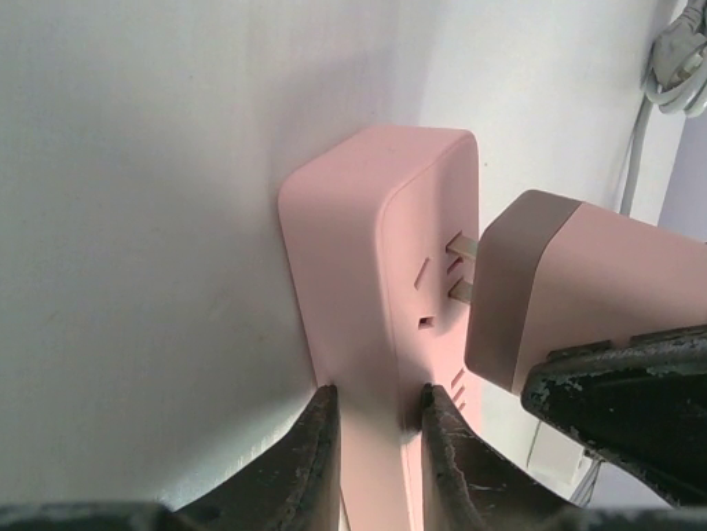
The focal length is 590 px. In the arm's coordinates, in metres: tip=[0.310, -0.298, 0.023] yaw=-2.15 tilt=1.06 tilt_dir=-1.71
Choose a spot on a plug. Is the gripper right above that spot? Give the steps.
Plug: pixel (589, 278)
Where the gripper would land: (327, 376)
Error right in the image: about 0.004 m
Error up in the image: about 0.041 m
Image right, in the arm's axes = (cos(yaw), sin(yaw)) = (cos(-2.15), sin(-2.15)) = (-0.547, -0.837)
Image up, in the arm's axes = (-sin(yaw), cos(yaw)) = (0.837, -0.547)
Move = error right * image right + error up * image up = 0.004 * (-0.547, -0.837) + 0.041 * (0.837, -0.547) = (0.032, -0.026) m
Target = tip + move = (0.310, -0.298) + (0.032, -0.026) = (0.342, -0.324) m
Distance to move = sqrt(0.032^2 + (-0.026)^2) = 0.041 m
Lined up (within 0.02 m)? 0.041 >= 0.02, so no
